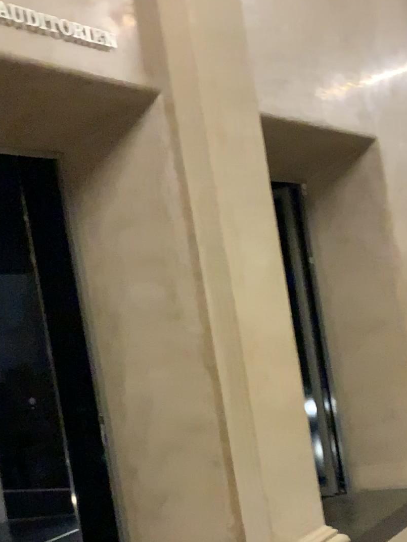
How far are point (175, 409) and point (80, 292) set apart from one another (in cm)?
82

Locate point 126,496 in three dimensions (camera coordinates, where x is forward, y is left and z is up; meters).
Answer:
(4.33, 0.42, -1.23)

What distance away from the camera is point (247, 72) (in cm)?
467

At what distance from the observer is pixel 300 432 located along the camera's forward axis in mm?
4438

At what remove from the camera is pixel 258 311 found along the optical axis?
4346mm

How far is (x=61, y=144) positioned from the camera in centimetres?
436

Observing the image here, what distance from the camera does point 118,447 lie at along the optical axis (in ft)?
14.2

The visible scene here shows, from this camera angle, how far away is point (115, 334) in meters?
4.37

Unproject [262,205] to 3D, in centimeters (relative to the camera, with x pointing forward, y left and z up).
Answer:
(449, -33, 36)

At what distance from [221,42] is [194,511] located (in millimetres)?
2513

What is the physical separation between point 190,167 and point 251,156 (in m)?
0.39

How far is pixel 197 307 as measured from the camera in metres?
4.22

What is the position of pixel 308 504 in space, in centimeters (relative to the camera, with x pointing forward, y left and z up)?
(441, -58, -131)

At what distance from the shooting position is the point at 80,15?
12.8 ft

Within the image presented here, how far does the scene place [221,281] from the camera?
13.8 feet
